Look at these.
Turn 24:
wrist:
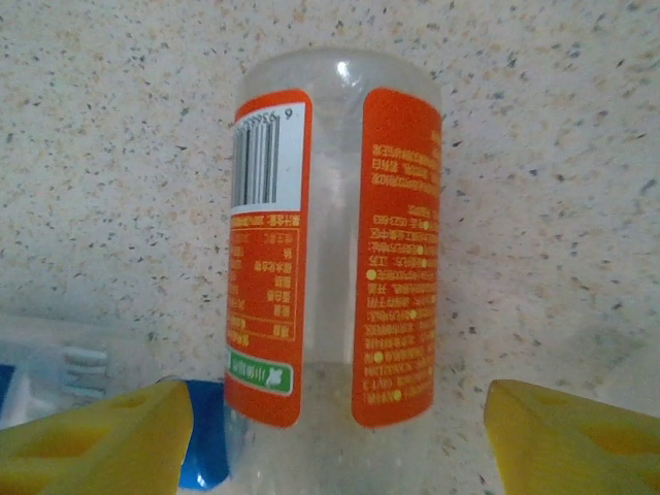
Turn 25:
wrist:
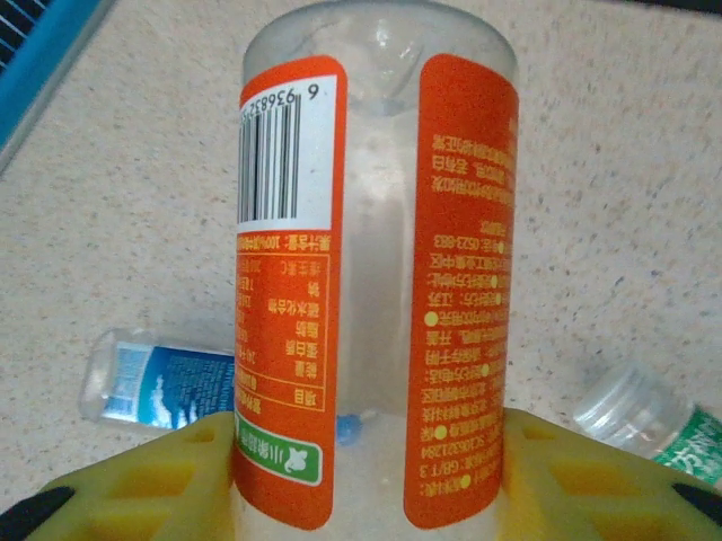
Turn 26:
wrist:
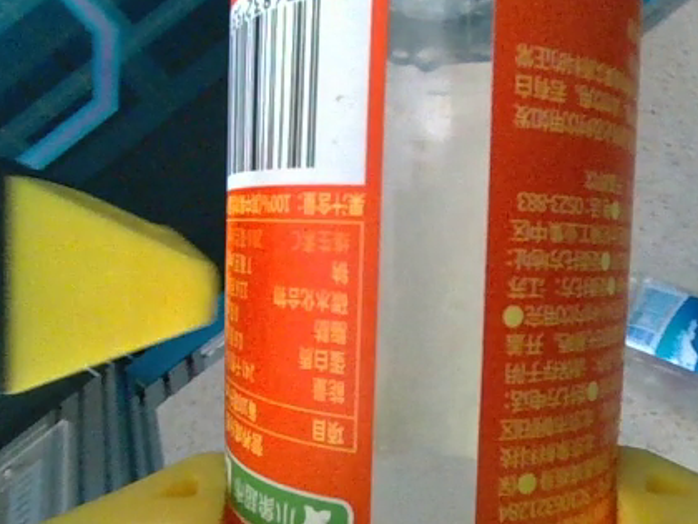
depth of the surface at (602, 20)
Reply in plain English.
Measured from the camera, the surface at (602, 20) is 7.1 centimetres away.
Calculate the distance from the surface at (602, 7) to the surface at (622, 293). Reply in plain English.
distance from the surface at (602, 7) to the surface at (622, 293) is roughly 3.4 centimetres
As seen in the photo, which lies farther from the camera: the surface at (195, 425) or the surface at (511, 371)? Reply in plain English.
Of the surface at (195, 425) and the surface at (511, 371), the one with the larger depth is the surface at (195, 425).
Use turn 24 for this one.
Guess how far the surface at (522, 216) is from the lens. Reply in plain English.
The range from the camera to the surface at (522, 216) is 13.8 centimetres.
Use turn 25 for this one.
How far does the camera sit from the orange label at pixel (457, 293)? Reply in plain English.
The orange label at pixel (457, 293) lies at roughly 7.0 centimetres from the camera.
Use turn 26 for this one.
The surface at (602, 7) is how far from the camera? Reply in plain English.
The surface at (602, 7) appears at a camera distance of 7.1 centimetres.
